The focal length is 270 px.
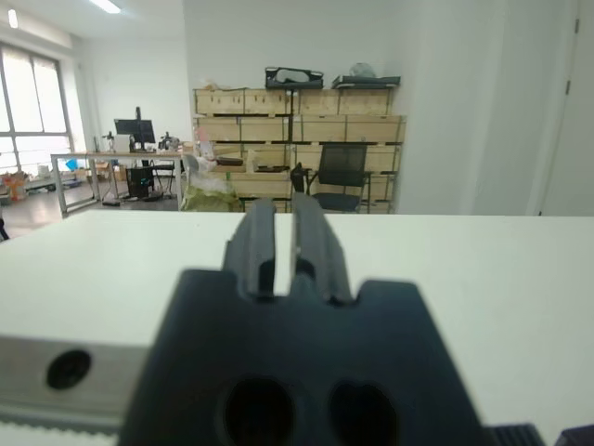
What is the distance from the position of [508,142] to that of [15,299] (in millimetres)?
2735

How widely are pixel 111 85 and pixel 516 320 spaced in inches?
180.14

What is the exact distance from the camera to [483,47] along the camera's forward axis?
195.3 centimetres

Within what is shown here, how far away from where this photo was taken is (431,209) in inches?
94.46

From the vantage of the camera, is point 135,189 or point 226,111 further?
point 135,189

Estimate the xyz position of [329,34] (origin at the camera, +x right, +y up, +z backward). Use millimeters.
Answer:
(431, 1659, -2391)

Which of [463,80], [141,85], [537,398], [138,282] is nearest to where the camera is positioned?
[537,398]

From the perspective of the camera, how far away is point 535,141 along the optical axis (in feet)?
6.497

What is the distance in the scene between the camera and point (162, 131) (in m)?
3.644

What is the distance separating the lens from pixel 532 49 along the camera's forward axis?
1849mm

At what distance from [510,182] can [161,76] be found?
3880 millimetres

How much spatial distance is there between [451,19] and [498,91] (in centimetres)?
63.4

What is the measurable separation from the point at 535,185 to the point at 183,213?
2607 millimetres

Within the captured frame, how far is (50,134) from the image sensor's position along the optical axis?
3.872 meters

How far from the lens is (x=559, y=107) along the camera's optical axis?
1880 millimetres

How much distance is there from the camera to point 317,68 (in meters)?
2.480

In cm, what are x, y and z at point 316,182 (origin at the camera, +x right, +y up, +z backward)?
(31.5, 37.3, -244.0)

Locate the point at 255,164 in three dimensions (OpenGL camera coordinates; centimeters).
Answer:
(-24.4, 58.1, -267.7)

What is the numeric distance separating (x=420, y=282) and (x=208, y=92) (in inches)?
107.90

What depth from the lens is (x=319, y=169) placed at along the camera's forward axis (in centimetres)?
240.5

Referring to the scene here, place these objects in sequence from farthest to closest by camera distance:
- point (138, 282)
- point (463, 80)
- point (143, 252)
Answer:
1. point (463, 80)
2. point (143, 252)
3. point (138, 282)

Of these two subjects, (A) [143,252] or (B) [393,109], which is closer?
(A) [143,252]

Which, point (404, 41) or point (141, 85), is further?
point (141, 85)
